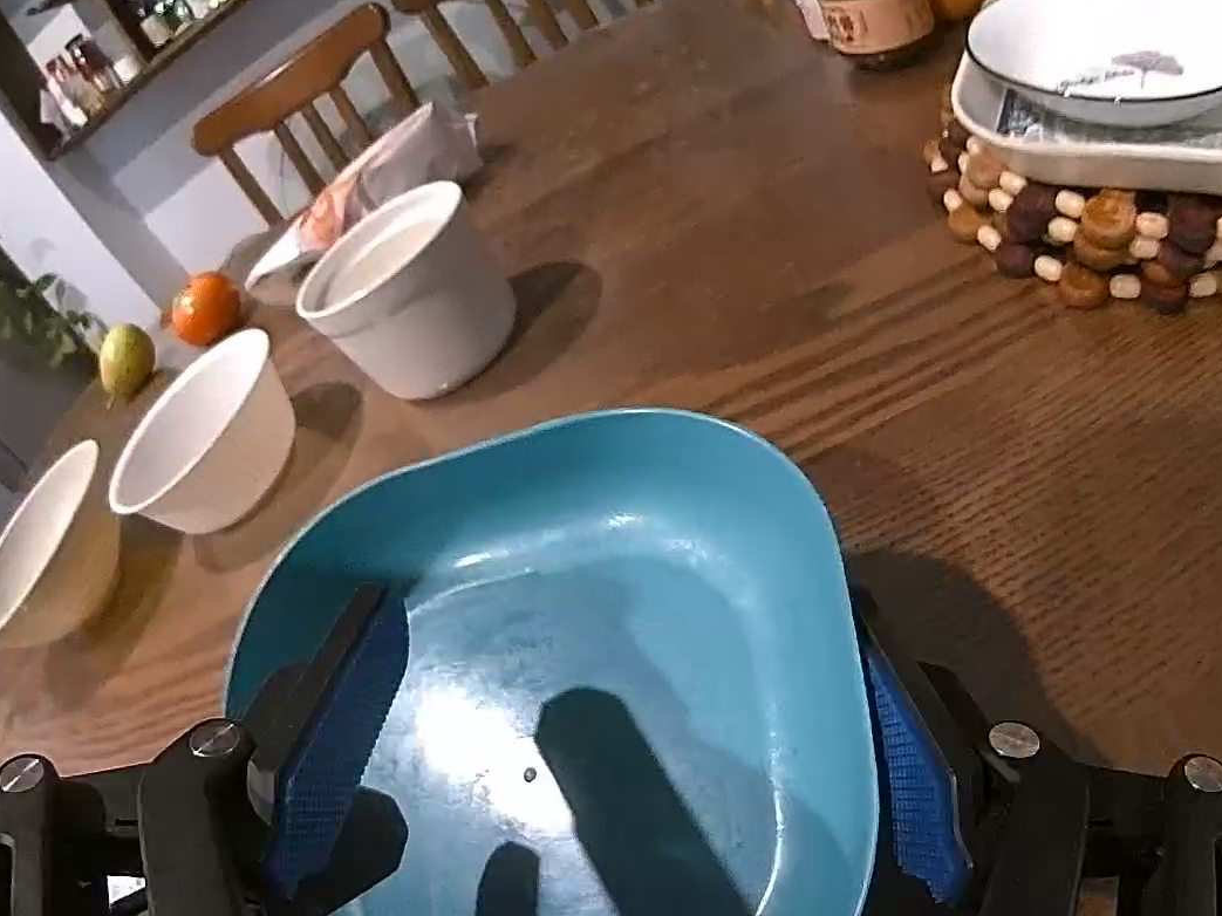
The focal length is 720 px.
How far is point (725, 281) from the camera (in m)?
0.264
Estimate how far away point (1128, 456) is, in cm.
14.4
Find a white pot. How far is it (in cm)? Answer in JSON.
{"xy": [412, 296], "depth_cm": 26.0}
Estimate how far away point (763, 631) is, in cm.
12.2
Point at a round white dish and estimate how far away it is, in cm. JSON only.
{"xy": [1120, 62], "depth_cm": 18.7}
